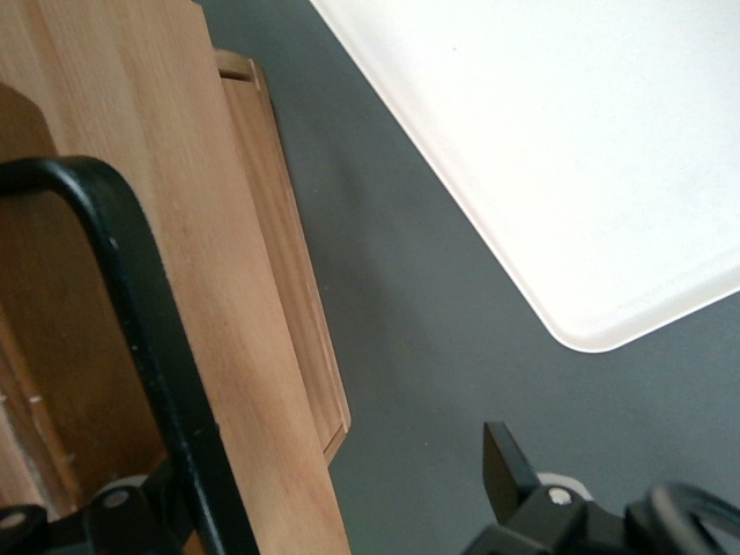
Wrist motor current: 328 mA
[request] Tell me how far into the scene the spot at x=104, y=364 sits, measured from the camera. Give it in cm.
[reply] 13.4 cm
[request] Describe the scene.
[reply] A wooden piece of furniture with a curved black bar, which looks like a handle, is on the left. A white tray-like object with a rounded corner is at the upper right, over a plain dark grey surface. Black gripper parts show along the bottom edge.
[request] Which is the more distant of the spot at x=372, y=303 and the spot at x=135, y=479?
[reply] The spot at x=372, y=303
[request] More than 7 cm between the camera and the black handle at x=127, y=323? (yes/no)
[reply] Yes
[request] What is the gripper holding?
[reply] Nothing clearly; its left part is near a black bar.
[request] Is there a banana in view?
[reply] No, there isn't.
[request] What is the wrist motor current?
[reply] The wrist motor current is 328 mA.
